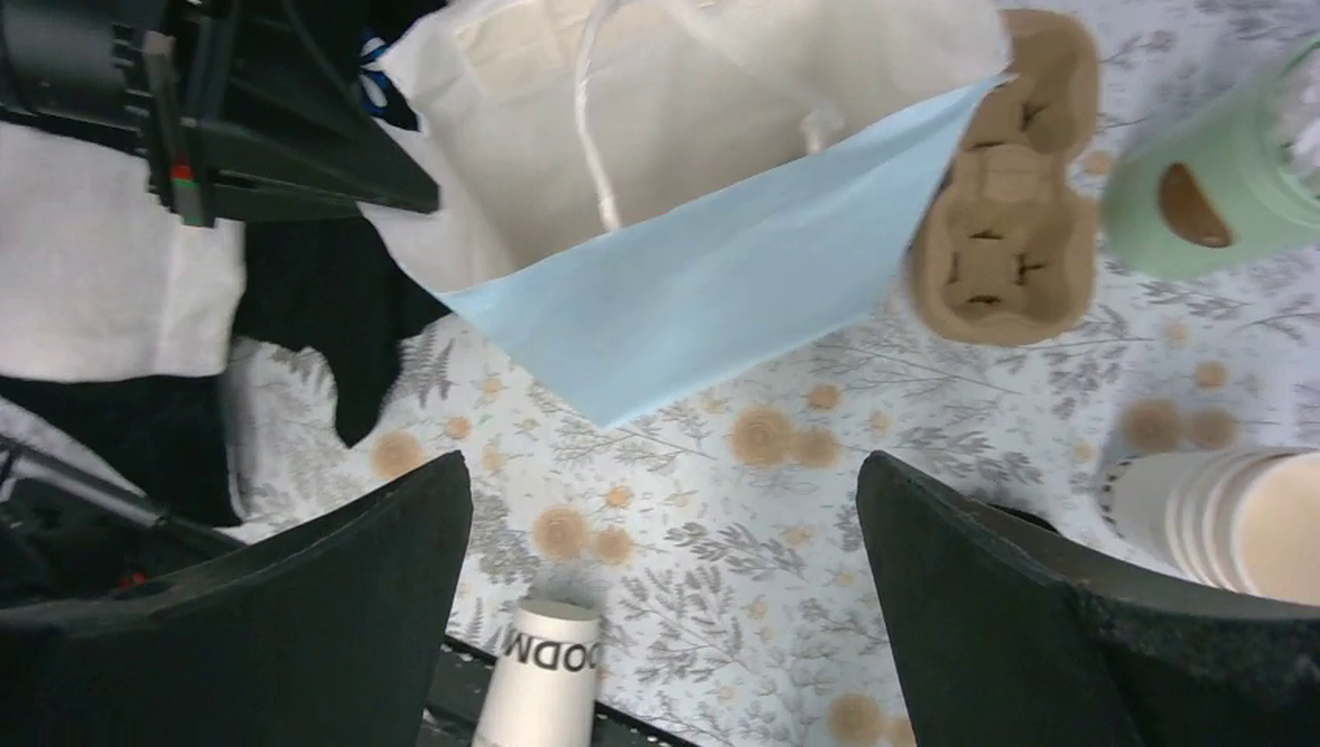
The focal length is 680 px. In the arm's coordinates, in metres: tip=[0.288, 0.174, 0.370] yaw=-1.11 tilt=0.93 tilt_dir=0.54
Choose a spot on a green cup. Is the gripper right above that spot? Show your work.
Green cup: pixel (1230, 187)
Where the gripper would land: (718, 430)
Offset right in the image ~ 0.289 m
Offset up in the image ~ 0.135 m
Image right, in the arm's axes = (cos(yaw), sin(yaw)) = (cos(-1.11), sin(-1.11)) = (0.445, -0.896)
Image up, in the arm's axes = (-sin(yaw), cos(yaw)) = (0.896, 0.445)
Move = offset right * image right + offset up * image up = 0.289 * (0.445, -0.896) + 0.135 * (0.896, 0.445) = (0.250, -0.199) m
Target = tip + move = (0.288, 0.174) + (0.250, -0.199) = (0.538, -0.025) m
Length of the move = sqrt(0.250**2 + (-0.199)**2) = 0.320 m
Lined up (within 0.02 m)? 0.320 >= 0.02, so no
